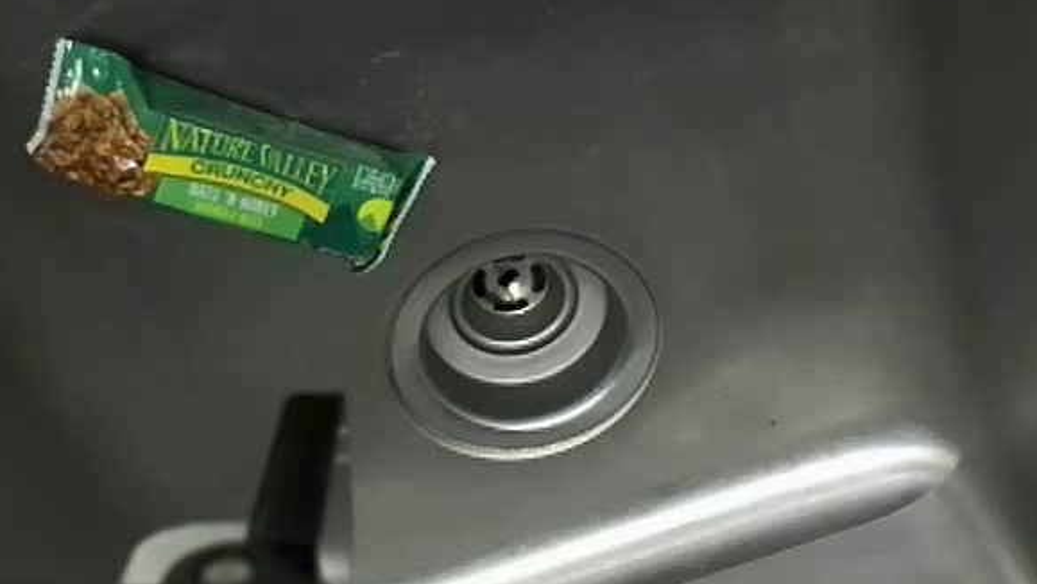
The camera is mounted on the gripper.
Is the width of the granola bar wrapper at <230, 160> larger than 0.02 meters? True or false? -> true
left or right: which way should the granola bar wrapper at <230, 160> move to be centred horizontally in the shot? -> right
